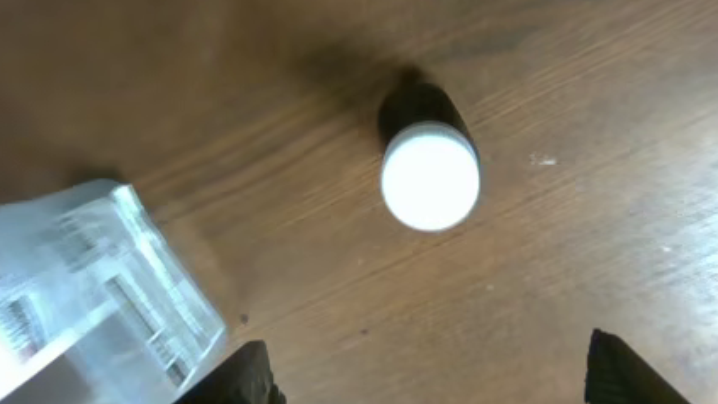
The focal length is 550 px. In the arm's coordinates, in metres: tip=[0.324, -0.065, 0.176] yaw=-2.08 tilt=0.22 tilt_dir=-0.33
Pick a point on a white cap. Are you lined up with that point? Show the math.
White cap: pixel (430, 162)
Where the gripper would land: (418, 229)
Gap right in the image ≈ 0.003 m
Gap up in the image ≈ 0.021 m
Image right, in the arm's axes = (cos(yaw), sin(yaw)) = (cos(-2.08), sin(-2.08)) = (-0.487, -0.873)
Image up, in the arm's axes = (-sin(yaw), cos(yaw)) = (0.873, -0.487)
Move = gap right × image right + gap up × image up = 0.003 × (-0.487, -0.873) + 0.021 × (0.873, -0.487) = (0.017, -0.013) m
Goal = tip + move = (0.324, -0.065) + (0.017, -0.013) = (0.341, -0.078) m
Length of the move = √(0.017² + (-0.013)²) = 0.021 m
Lined up (within 0.02 m)? 0.021 ≥ 0.02, so no
